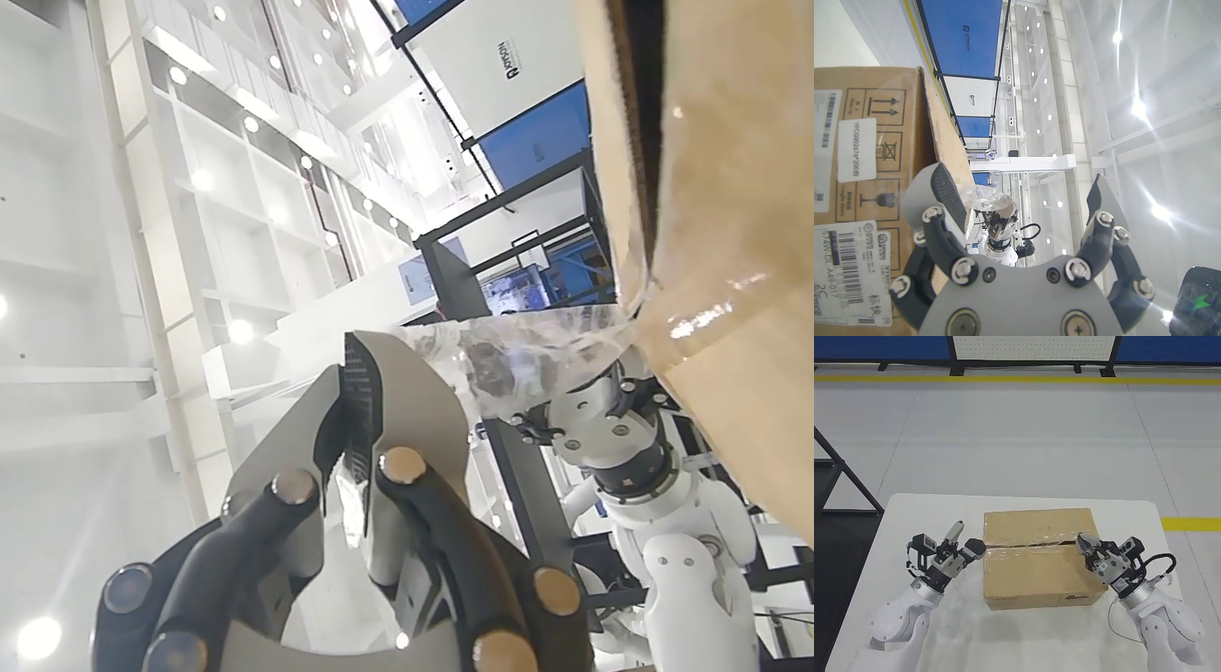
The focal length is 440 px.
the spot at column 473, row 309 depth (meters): 1.01
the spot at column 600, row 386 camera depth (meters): 0.36
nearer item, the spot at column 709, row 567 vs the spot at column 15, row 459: spot at column 709, row 567
